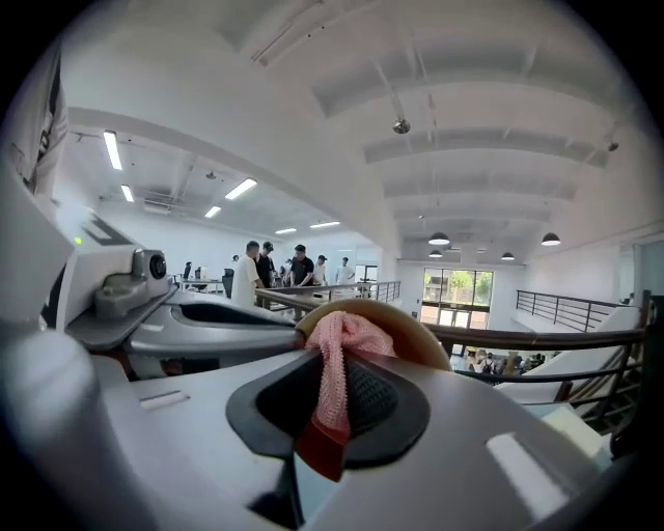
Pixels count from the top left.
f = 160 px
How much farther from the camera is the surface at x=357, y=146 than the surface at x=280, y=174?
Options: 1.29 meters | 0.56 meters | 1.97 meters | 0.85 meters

1.29 meters

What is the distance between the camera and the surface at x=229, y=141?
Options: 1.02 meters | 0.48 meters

1.02 meters

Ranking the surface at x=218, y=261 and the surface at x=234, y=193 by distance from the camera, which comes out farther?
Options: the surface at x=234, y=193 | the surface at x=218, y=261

the surface at x=218, y=261

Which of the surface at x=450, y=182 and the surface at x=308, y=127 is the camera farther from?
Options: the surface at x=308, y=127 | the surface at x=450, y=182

the surface at x=450, y=182

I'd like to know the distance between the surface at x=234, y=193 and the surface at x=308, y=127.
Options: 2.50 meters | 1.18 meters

2.50 meters

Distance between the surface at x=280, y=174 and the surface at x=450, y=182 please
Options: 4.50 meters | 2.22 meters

4.50 meters

